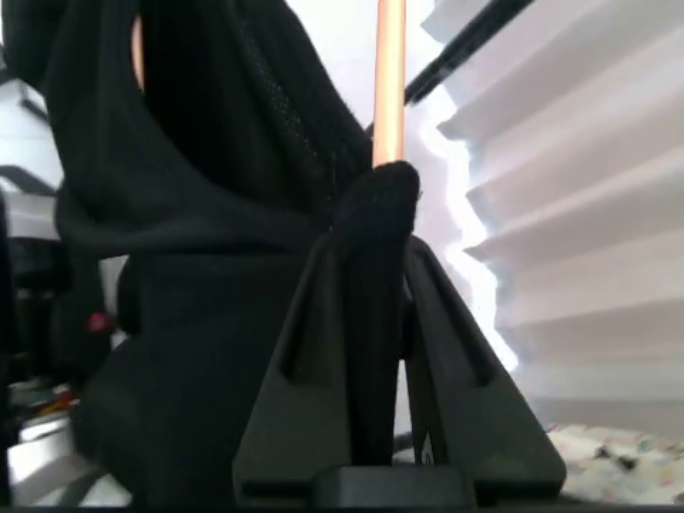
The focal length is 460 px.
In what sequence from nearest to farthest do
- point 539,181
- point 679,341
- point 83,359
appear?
point 83,359
point 679,341
point 539,181

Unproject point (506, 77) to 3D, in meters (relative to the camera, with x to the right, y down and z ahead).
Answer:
(0.466, -0.506, 1.301)

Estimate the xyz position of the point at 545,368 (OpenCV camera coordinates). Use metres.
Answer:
(0.567, 0.311, 1.287)

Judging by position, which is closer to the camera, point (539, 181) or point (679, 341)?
point (679, 341)

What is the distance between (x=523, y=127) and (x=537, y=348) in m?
0.634

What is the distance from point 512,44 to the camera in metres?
1.295

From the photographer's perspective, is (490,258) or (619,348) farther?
(490,258)

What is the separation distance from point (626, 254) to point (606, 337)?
0.683 ft

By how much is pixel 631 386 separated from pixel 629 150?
544 mm

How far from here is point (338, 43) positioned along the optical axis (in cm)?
143.7

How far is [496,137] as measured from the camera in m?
1.419

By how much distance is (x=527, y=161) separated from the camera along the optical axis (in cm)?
130.8

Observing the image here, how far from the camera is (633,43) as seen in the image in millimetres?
1036

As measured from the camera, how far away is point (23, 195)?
78.8 cm

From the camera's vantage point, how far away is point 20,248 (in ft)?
2.541

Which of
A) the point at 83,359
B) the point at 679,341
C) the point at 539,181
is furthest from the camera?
the point at 539,181

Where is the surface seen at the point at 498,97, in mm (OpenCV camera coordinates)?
(458, -466, 1348)

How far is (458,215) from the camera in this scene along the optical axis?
1.492m

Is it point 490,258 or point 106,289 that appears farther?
point 490,258

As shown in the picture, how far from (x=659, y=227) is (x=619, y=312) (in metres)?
0.217

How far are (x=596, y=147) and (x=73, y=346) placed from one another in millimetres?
1219

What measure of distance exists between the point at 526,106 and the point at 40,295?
127.4cm

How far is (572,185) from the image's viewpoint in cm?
119.6
